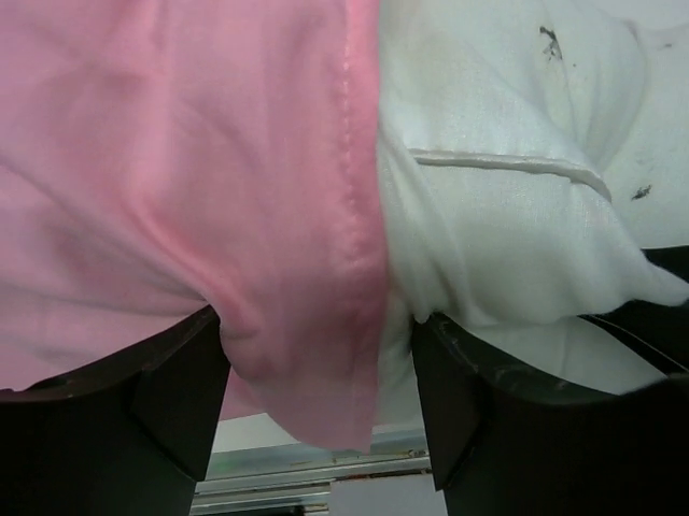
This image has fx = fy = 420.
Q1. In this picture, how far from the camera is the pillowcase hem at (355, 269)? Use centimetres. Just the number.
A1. 10.4

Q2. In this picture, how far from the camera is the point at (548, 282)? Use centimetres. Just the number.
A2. 10.4

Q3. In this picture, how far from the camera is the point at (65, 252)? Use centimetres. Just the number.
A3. 11.7

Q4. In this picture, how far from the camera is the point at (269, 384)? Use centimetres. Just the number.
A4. 13.1

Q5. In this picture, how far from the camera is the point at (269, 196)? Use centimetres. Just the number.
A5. 10.5

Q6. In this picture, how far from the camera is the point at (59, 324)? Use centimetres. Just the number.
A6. 13.0

